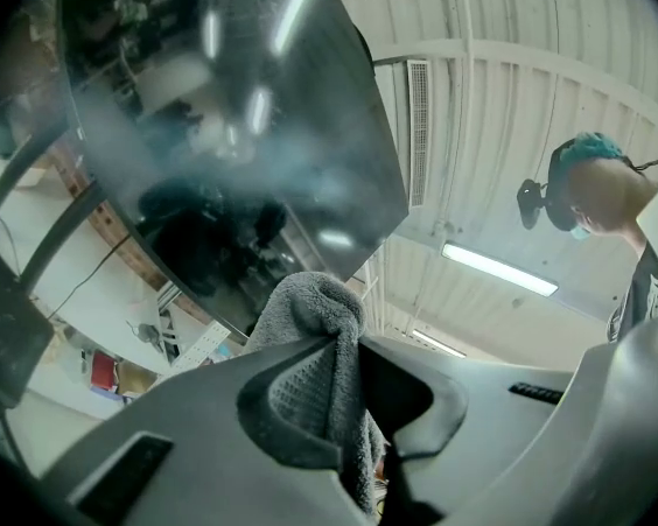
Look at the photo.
Between pixel (468, 131) and pixel (293, 232), how far is it?
[a] 35.1 cm [b] 143.4 cm [c] 71.0 cm
=> b
Checking: how far is pixel (425, 188) from pixel (489, 132)?
[a] 52.2 cm [b] 112.0 cm [c] 164.0 cm [d] 76.4 cm
=> d
If you stretched a string from pixel (295, 257) straight to pixel (454, 148), how long would it be?
[a] 173.3 cm [b] 99.7 cm [c] 57.4 cm
=> a
I'd like to know which is nearer the camera: pixel (468, 131) or pixel (295, 257).
[a] pixel (468, 131) [b] pixel (295, 257)
=> b
Which one's further back, pixel (425, 118) or pixel (425, 188)?
[a] pixel (425, 118) [b] pixel (425, 188)
=> b
What's the z-distance of pixel (489, 132) from the camera?
[a] 172.0 cm [b] 342.4 cm [c] 86.4 cm [d] 681.6 cm
=> c
Which has the lower depth value, pixel (454, 148) or pixel (293, 232)?
[a] pixel (454, 148) [b] pixel (293, 232)
=> b
